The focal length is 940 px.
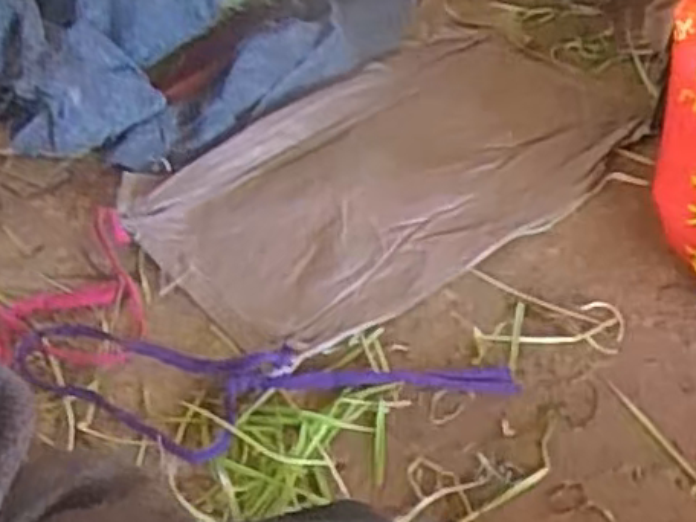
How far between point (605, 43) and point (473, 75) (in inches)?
8.97

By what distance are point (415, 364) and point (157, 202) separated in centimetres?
38.1

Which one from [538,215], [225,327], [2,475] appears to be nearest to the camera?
[2,475]

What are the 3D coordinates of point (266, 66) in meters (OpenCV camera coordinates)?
(-0.113, -0.269, 1.305)

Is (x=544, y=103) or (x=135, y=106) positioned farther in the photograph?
(x=544, y=103)

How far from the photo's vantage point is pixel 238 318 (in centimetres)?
105.8

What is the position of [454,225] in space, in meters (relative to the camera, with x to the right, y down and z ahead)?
(0.132, -0.045, 1.174)

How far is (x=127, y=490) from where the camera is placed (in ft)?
1.25

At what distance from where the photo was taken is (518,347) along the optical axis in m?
1.04

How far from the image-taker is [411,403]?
3.222 feet

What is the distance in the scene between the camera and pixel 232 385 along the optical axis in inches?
39.21

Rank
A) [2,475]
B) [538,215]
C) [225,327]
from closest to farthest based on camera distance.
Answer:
[2,475] < [225,327] < [538,215]

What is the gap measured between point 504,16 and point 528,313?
0.68 m

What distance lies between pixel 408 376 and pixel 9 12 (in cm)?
74.4

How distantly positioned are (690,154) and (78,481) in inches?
31.01

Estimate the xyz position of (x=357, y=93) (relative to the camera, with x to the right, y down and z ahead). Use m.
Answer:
(0.014, -0.236, 1.332)

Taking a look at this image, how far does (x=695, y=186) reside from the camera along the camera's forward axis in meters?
0.99

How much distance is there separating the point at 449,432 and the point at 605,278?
0.30 m

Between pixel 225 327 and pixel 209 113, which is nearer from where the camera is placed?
pixel 225 327

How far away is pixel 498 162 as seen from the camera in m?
1.27

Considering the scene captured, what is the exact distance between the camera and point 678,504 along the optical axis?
0.92 metres

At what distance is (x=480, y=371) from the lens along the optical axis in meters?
1.01

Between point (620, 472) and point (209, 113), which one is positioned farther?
point (209, 113)
